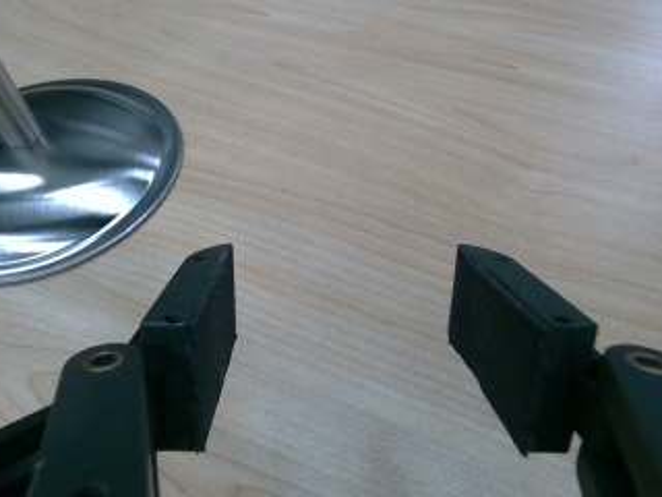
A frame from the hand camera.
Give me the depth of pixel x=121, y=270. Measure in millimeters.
Approximately 191 mm

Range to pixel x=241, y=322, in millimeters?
Approximately 179 mm

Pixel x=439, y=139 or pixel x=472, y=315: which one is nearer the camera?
Pixel x=472, y=315

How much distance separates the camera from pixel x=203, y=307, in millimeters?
Approximately 76 mm

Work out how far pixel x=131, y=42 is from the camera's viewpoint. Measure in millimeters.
Approximately 297 mm

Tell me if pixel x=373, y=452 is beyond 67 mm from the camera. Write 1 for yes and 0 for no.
1

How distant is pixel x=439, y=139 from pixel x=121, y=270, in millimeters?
Approximately 174 mm

